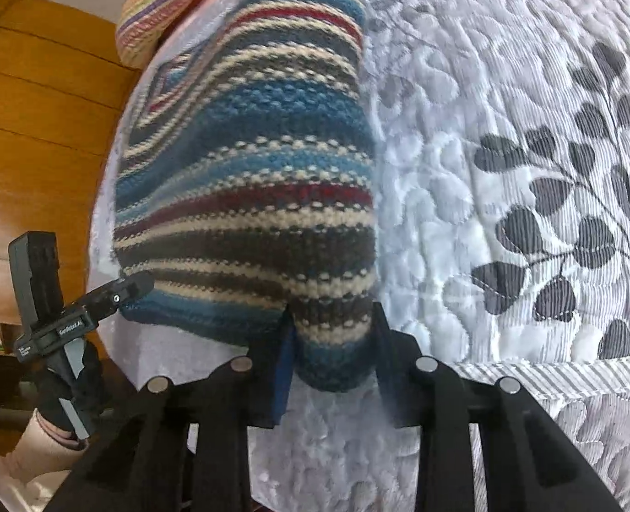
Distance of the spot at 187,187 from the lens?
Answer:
Approximately 0.113 m
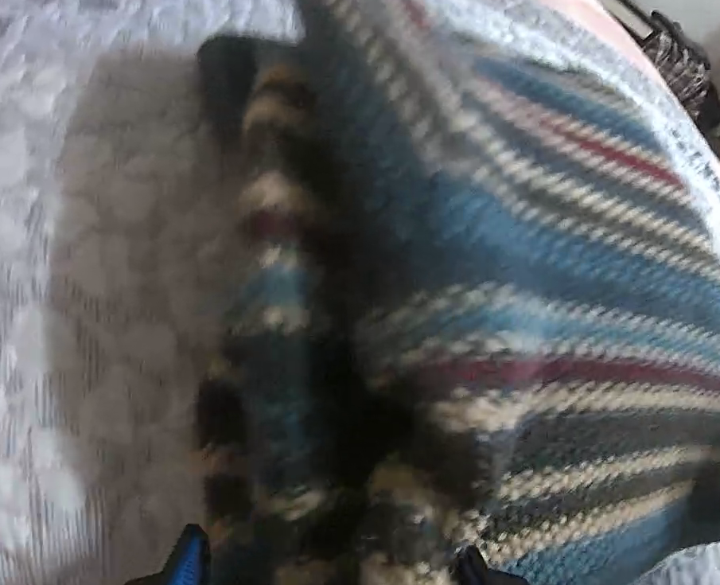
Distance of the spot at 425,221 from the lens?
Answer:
Approximately 0.099 m
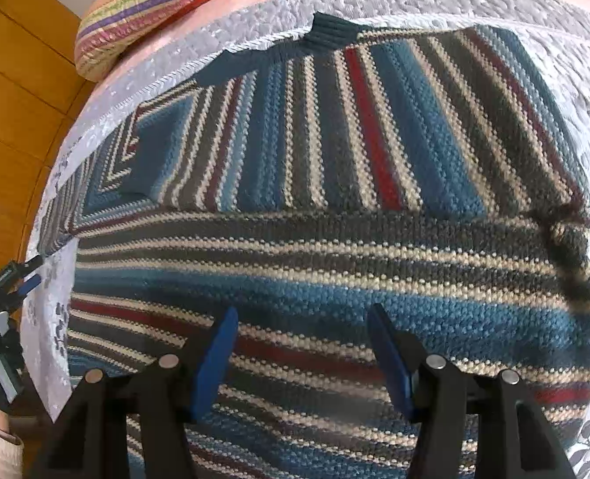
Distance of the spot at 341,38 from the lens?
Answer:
Approximately 0.194 m
